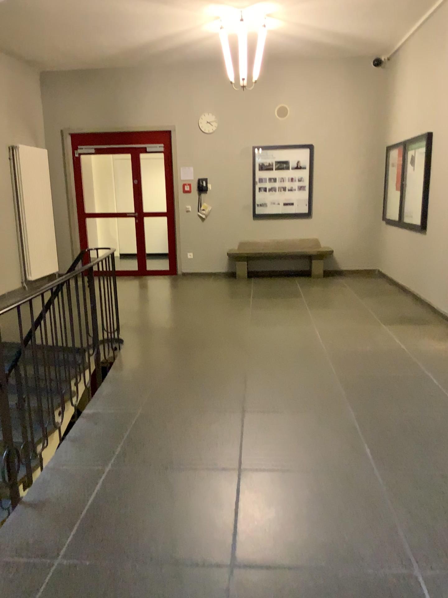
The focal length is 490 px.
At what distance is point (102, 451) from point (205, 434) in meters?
0.60

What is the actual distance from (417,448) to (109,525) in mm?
1678

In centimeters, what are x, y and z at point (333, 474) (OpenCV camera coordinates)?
(56, 92, 251)

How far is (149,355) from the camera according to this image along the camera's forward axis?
4.38m

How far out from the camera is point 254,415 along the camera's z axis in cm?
317

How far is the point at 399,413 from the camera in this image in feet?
10.4

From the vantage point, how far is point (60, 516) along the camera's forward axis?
2.21 meters

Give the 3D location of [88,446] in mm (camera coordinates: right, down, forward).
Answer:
(-773, 884, 2846)

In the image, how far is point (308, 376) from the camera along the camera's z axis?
12.6 feet

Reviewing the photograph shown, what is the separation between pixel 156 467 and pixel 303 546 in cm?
92

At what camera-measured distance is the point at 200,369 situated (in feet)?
13.2

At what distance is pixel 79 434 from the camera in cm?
299

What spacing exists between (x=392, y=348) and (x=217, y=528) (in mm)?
2837

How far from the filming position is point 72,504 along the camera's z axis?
2303 millimetres

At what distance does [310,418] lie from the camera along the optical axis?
10.3ft

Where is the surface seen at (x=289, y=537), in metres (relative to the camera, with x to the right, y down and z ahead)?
(0.28, 1.02, 2.05)

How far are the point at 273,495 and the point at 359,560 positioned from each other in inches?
20.6
